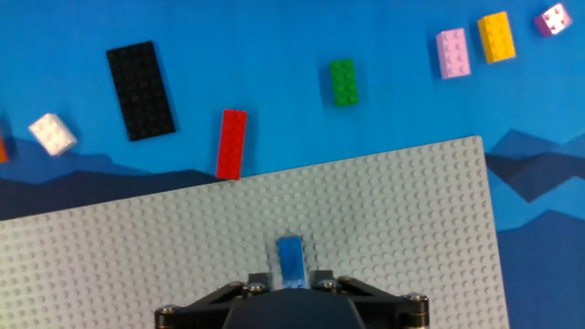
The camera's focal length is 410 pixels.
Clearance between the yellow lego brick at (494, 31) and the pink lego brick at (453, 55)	1.4 centimetres
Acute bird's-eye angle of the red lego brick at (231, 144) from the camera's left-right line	83°
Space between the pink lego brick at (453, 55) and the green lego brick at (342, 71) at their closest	6.1 centimetres
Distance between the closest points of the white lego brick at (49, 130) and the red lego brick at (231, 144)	9.7 centimetres
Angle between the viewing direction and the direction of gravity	4°
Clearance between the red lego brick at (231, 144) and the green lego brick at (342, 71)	6.2 centimetres
